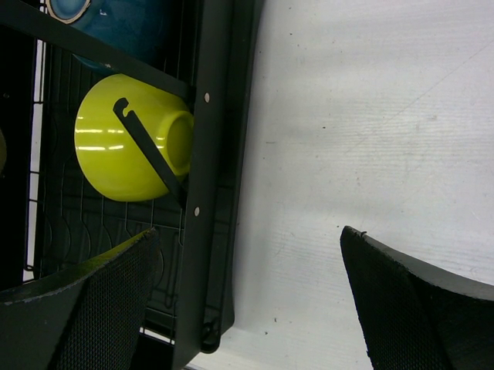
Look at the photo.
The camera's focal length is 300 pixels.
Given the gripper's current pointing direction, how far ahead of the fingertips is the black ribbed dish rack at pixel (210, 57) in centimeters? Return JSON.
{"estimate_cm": 15.0}
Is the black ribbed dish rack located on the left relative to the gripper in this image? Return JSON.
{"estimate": true}
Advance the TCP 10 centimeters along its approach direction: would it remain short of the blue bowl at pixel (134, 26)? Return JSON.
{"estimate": true}
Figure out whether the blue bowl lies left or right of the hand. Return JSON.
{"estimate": "left"}
